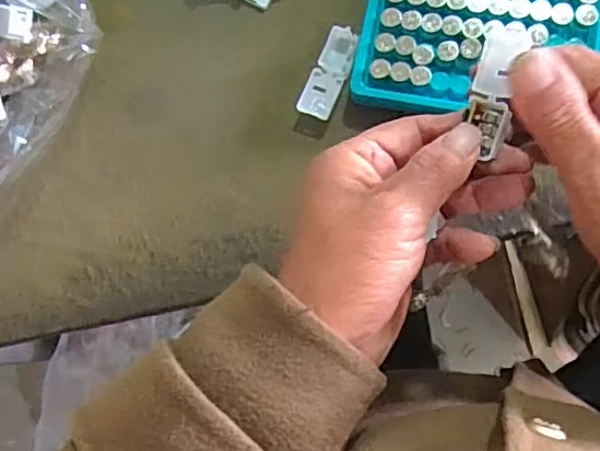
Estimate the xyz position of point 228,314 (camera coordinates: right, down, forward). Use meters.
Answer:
(-0.028, 0.035, 0.247)

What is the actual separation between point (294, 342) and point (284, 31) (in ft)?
0.717

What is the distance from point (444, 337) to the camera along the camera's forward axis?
38.93 inches

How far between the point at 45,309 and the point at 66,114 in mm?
117

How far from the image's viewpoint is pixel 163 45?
0.390m

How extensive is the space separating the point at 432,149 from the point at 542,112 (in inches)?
1.94

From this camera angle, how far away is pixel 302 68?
0.375 metres

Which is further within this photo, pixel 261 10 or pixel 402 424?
pixel 261 10

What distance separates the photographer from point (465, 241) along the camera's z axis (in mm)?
262

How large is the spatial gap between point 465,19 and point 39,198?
26.9cm

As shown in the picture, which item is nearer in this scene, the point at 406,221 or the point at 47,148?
the point at 406,221

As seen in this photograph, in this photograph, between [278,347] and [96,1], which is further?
[96,1]

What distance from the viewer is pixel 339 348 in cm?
23.3

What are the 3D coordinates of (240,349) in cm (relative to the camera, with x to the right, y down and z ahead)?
(-2.2, 4.7, 23.7)

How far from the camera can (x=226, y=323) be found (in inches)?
9.62

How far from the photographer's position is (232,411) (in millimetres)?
232

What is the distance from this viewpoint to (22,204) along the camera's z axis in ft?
1.261

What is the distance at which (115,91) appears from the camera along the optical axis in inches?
15.35

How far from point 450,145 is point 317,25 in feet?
0.498

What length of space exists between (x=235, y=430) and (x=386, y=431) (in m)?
0.072

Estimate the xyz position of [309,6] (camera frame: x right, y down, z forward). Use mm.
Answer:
(6, -133, 380)

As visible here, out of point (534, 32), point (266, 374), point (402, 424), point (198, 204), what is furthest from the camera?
point (198, 204)

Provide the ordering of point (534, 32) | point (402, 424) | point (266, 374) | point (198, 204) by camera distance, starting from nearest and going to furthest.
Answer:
1. point (266, 374)
2. point (402, 424)
3. point (534, 32)
4. point (198, 204)
